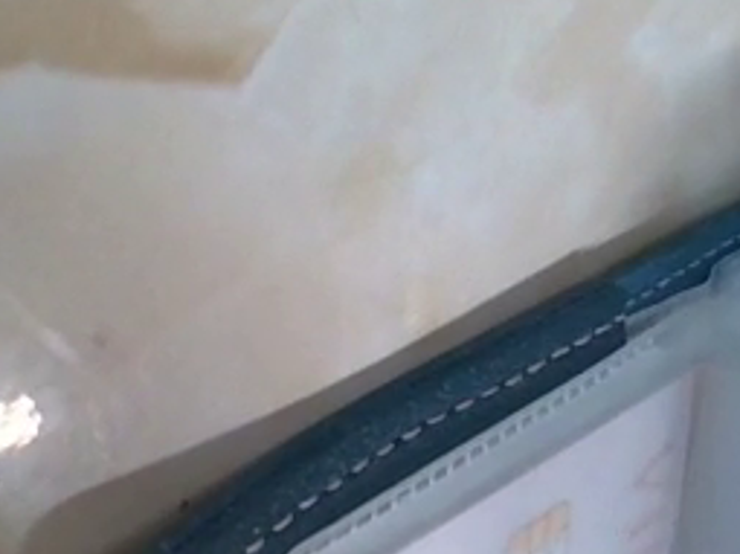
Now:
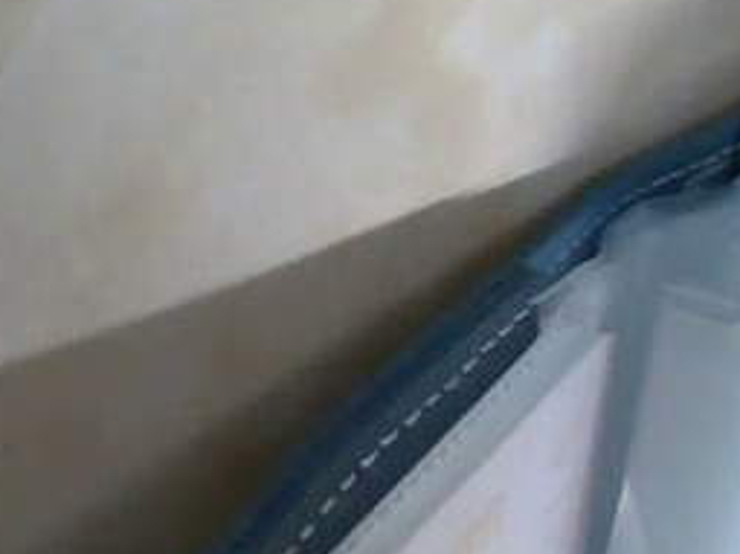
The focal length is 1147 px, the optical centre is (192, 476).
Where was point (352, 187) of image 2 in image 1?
[542, 174]
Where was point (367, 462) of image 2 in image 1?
moved
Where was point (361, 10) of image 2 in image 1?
[560, 8]
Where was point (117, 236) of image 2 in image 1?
[349, 201]
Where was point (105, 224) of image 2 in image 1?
[341, 189]
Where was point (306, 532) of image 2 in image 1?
moved
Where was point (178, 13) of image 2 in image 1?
out of view
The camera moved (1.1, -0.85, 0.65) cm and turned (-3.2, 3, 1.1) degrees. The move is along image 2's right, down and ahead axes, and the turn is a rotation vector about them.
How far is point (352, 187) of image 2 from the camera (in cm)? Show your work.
Same point in image 1: (542, 174)
Lens distortion: small
With the camera's turn undone = (542, 174) rotated by (3.2, -3, -1.1) degrees = (476, 103)
Shift in x = 476 - 352 = 124 px
Pixels from centre = 476 - 192 = 284 px
Depth = (focal length * move right - pixels from centre * move ahead) / shift = (1147 * 1.1 - 284 * 0.65) / 124 = (1261.7 - 184.6) / 124 = 1077.1 / 124 = 8.7 cm
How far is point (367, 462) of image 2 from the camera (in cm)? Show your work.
Same point in image 1: it moved, so can't triangulate
Estimated depth: about 8.8 cm
